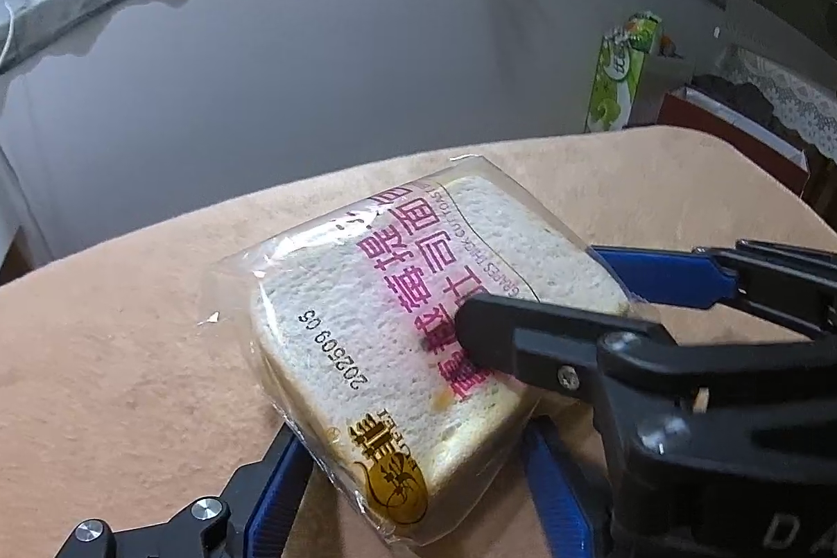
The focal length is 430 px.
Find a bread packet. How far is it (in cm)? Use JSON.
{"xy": [343, 307], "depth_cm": 10.2}
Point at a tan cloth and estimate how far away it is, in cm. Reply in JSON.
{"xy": [73, 395], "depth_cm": 13.5}
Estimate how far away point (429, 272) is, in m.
0.114
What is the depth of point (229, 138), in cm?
55.2
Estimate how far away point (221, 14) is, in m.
0.422
